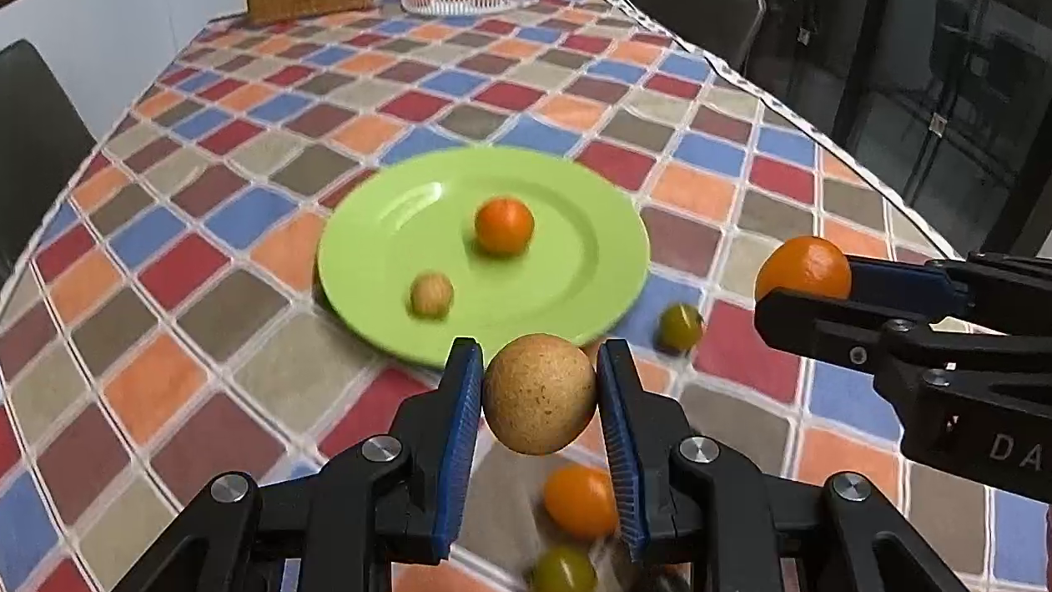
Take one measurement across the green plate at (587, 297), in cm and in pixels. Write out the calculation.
Physical span ≈ 21.9 cm
Edge pixels: (316, 278), (645, 228)
Apparent span = sqrt((645 - 316)^2 + (278 - 228)^2) = 333 px
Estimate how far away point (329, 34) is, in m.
0.75
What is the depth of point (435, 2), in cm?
83.0
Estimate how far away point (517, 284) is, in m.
0.32
